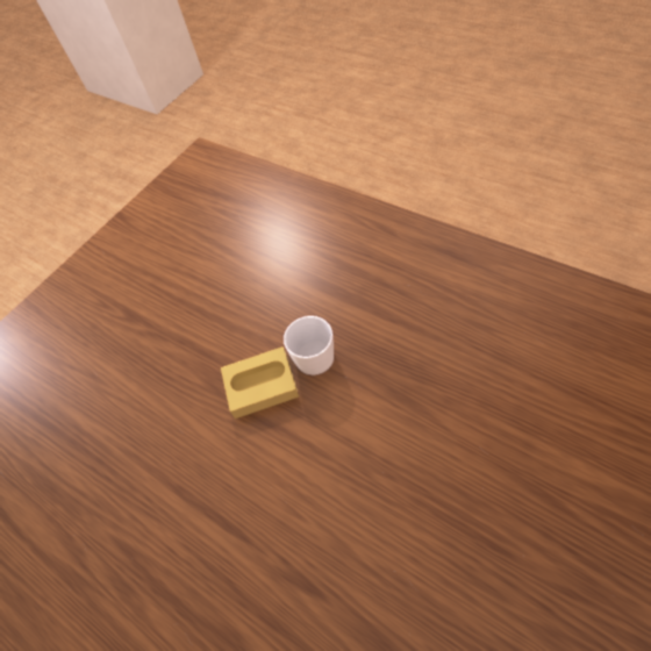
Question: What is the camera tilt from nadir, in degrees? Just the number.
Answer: 34

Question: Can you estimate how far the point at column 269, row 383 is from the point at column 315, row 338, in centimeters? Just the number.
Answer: 9.1

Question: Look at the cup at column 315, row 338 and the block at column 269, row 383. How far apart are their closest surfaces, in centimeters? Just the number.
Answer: 0.6

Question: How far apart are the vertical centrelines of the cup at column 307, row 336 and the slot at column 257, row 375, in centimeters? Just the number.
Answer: 7.8

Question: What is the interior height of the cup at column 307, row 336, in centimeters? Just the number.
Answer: 5.1

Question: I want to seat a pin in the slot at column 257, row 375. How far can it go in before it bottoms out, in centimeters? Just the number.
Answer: 1.3

